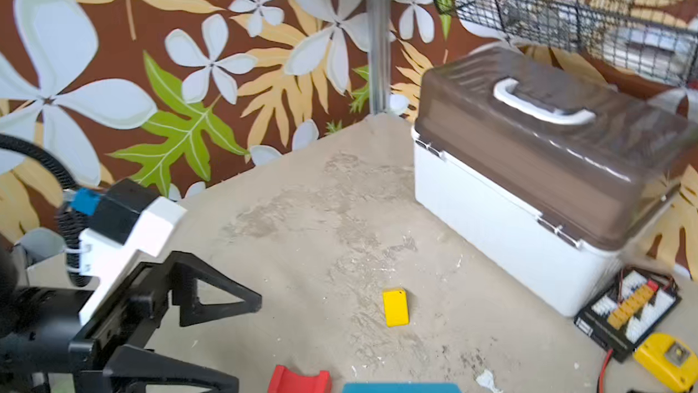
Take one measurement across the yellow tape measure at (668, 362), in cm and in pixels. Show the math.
Physical span: about 5.2 cm
Edge pixels: (656, 377), (684, 344)
Apparent span = sqrt((684 - 656)^2 + (377 - 344)^2) = 43 px
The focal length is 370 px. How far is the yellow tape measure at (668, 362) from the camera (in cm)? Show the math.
Depth = focal length * physical span / apparent span = 370 * 5.2 / 43 = 44.7 cm
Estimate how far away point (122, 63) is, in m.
0.57
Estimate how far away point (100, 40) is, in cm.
53.8
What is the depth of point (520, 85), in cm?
49.4
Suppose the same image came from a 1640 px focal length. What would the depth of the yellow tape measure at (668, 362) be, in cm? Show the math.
Depth = focal length * physical span / apparent span = 1640 * 5.2 / 43 = 198.3 cm
